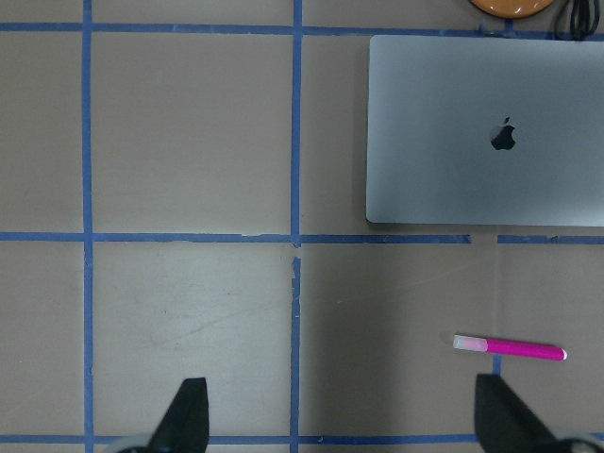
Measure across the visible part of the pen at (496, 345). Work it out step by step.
Real size ≈ 13.3 cm
Edge pixels: (454, 341), (566, 354)
Apparent size = √((566 - 454)² + (354 - 341)²) = 113 px
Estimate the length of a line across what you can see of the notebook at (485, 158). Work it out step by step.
Real size ≈ 21.2 cm
Edge pixels: (484, 224), (487, 38)
Apparent size = √((487 - 484)² + (224 - 38)²) = 186 px
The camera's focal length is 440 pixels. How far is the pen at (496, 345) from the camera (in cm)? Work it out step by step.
Distance from the camera = focal length · real size / apparent size = 440 · 13.3 / 113 = 51.8 cm
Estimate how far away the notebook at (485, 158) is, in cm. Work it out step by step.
Distance from the camera = focal length · real size / apparent size = 440 · 21.2 / 186 = 50.2 cm
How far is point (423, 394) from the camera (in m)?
0.521
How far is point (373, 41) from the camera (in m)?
0.495
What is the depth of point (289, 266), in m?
0.512
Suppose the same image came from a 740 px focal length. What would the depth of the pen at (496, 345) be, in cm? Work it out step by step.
Distance from the camera = focal length · real size / apparent size = 740 · 13.3 / 113 = 87.1 cm
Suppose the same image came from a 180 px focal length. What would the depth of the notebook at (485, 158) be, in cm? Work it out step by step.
Distance from the camera = focal length · real size / apparent size = 180 · 21.2 / 186 = 20.5 cm
